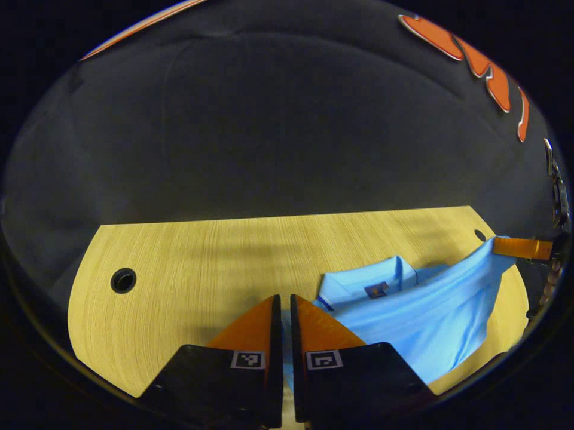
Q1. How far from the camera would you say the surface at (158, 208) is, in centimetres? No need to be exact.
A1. about 25 centimeters

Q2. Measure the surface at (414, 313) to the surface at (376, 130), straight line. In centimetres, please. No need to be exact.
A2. about 28 centimeters

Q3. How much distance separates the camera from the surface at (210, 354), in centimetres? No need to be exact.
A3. about 6 centimeters

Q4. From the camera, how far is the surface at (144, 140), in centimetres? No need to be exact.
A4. about 15 centimeters

